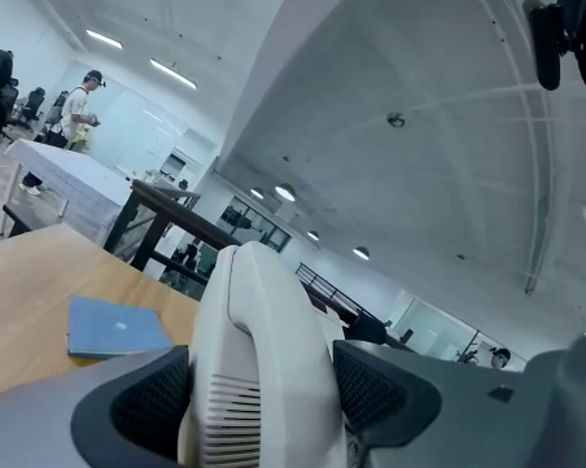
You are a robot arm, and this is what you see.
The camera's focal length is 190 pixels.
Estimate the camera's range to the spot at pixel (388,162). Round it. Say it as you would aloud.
Three hundred twenty-eight centimetres.

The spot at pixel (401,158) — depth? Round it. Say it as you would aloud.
Three hundred three centimetres.

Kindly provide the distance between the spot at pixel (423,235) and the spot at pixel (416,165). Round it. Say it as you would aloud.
Two hundred sixteen centimetres.

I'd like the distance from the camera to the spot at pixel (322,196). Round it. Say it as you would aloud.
Five hundred seventy-five centimetres.

